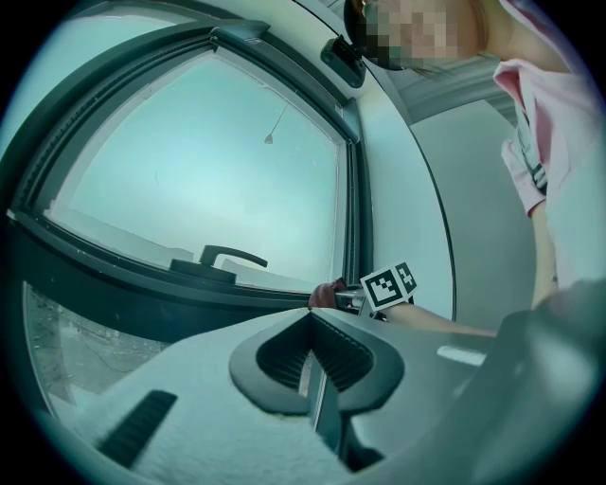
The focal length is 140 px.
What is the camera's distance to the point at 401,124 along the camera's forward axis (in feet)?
1.902

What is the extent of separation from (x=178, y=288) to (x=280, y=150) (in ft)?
1.534

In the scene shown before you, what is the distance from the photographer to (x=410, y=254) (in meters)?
0.412

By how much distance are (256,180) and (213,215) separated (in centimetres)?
14.9

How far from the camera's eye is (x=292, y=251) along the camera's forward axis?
397mm

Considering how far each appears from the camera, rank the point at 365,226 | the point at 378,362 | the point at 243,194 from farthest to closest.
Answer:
the point at 365,226 > the point at 243,194 > the point at 378,362

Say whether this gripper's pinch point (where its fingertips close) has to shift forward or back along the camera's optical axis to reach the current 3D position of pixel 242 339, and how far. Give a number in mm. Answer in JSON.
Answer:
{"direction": "back", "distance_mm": 46}

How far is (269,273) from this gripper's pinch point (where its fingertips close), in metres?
0.252

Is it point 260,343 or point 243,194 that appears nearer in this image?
point 260,343

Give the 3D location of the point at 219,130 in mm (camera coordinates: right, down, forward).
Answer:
(-236, -305, 297)

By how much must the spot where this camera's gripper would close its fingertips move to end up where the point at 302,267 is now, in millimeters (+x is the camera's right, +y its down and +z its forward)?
(-18, 22, 302)

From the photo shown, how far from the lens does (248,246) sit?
0.317 m

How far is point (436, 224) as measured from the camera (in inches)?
14.79

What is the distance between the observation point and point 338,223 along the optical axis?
0.546 meters

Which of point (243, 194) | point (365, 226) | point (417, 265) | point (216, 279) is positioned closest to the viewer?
point (216, 279)

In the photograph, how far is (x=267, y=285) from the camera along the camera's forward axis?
0.332 metres

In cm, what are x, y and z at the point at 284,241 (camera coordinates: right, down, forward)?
(-5.8, -0.2, 38.6)

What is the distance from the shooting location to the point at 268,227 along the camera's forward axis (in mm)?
360

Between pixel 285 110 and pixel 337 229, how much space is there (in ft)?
1.804

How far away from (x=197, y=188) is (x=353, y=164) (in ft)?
2.034

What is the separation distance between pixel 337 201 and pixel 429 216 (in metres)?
0.351

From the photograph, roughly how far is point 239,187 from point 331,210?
0.349 meters

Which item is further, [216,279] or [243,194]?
[243,194]

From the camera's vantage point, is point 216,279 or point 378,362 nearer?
point 378,362

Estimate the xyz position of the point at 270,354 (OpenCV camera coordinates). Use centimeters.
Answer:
(-1.9, 6.0, 6.3)

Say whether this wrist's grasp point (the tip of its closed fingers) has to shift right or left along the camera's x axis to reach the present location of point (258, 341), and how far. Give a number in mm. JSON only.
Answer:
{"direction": "left", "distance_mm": 33}

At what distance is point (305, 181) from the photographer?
0.476 meters
